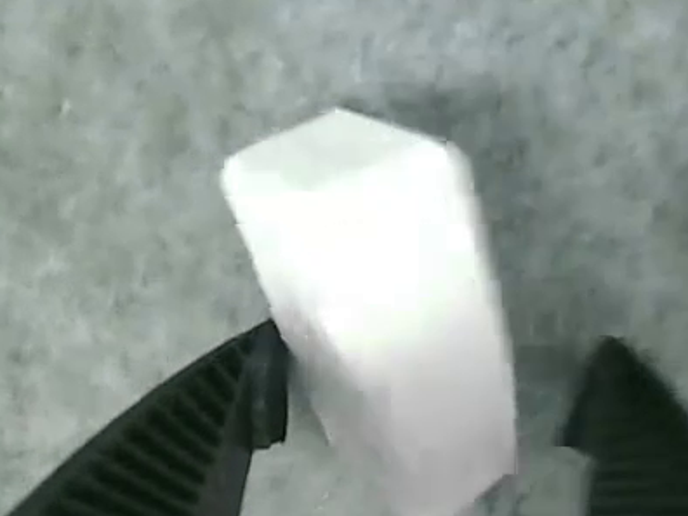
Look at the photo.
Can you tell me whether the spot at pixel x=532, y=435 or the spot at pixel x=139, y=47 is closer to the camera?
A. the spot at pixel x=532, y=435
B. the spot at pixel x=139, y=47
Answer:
B
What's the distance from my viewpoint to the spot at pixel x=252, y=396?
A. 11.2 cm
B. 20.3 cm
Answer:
A
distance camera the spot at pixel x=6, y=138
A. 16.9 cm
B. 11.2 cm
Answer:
B
